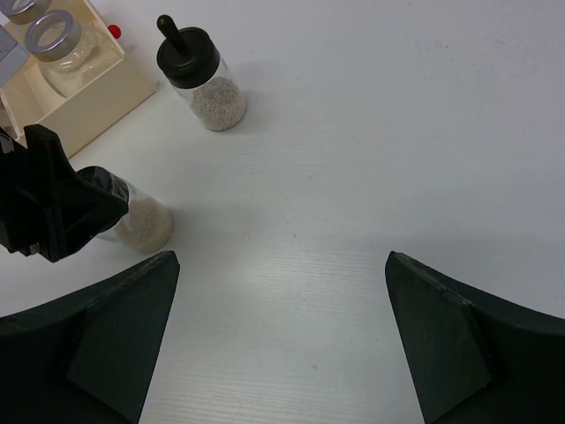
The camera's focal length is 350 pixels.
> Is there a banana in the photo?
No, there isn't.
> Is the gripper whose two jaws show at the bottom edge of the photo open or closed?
Open
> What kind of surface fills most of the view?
It is a plain, pale grey-white tabletop.
> quick q: pixel x=470, y=397 under 2 inches from the cam?
no
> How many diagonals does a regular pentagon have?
A regular pentagon has five diagonals.
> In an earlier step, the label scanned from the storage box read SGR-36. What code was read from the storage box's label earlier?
SGR-36
